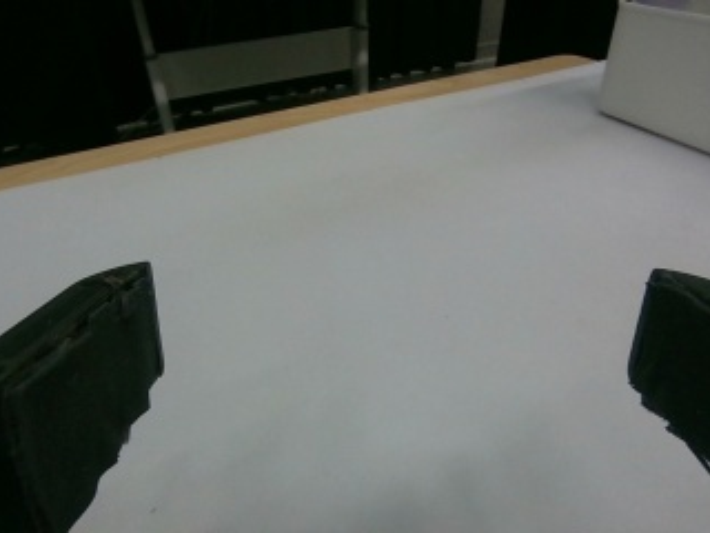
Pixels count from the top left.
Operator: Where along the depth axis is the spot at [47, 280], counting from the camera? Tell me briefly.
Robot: Relative to the camera, the spot at [47, 280] sits at a depth of 10.5 inches.
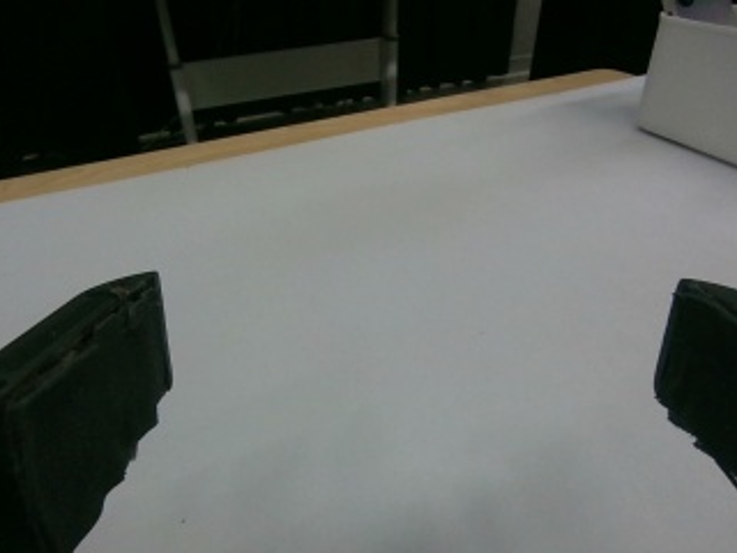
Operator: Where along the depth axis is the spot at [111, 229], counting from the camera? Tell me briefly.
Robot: Relative to the camera, the spot at [111, 229] sits at a depth of 12.8 inches.
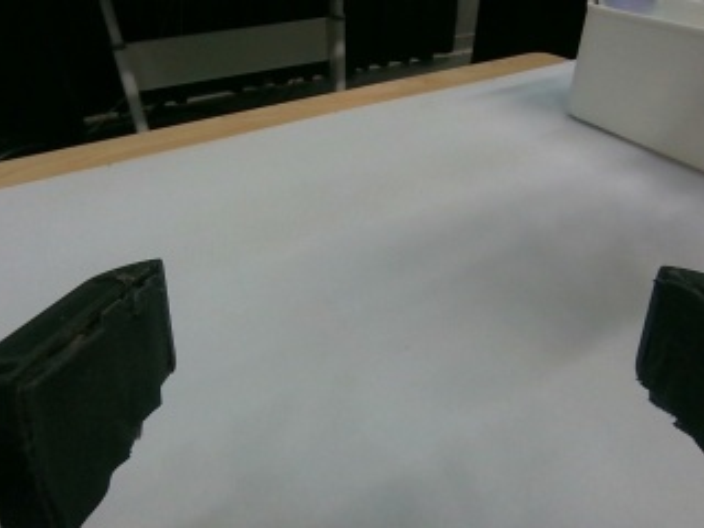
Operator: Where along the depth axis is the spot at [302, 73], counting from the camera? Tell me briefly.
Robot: Relative to the camera, the spot at [302, 73] sits at a depth of 87.1 inches.
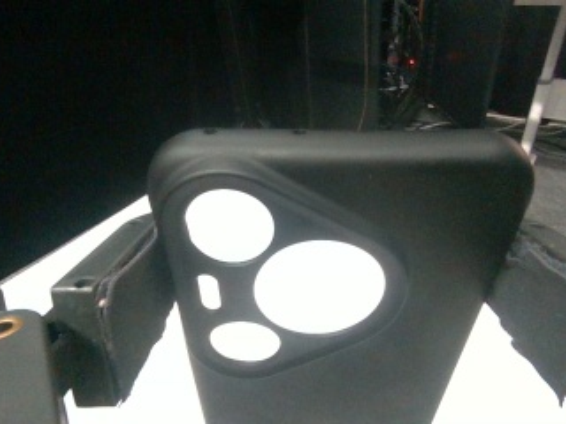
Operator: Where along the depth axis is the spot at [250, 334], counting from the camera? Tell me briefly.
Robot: Relative to the camera, the spot at [250, 334] sits at a depth of 3.6 inches.
